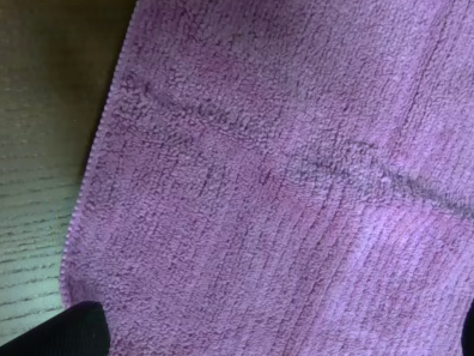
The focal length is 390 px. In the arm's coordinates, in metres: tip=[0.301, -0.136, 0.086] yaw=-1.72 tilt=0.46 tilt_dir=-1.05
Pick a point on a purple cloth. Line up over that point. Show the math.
Purple cloth: at (351, 139)
Going straight down, the gripper lands at: (200, 216)
Offset right in the picture ~ 0.078 m
Offset up in the picture ~ 0.036 m
Picture right, in the arm's axes = (cos(yaw), sin(yaw)) = (cos(-1.72), sin(-1.72)) = (-0.149, -0.989)
Picture up, in the arm's axes = (-sin(yaw), cos(yaw)) = (0.989, -0.149)
Move = offset right * picture right + offset up * picture up = 0.078 * (-0.149, -0.989) + 0.036 * (0.989, -0.149) = (0.024, -0.083) m
Goal = tip + move = (0.301, -0.136) + (0.024, -0.083) = (0.325, -0.219) m
Length of the move = sqrt(0.024**2 + (-0.083)**2) = 0.086 m
Lined up to begin with (within 0.02 m)? 0.086 >= 0.02, so no
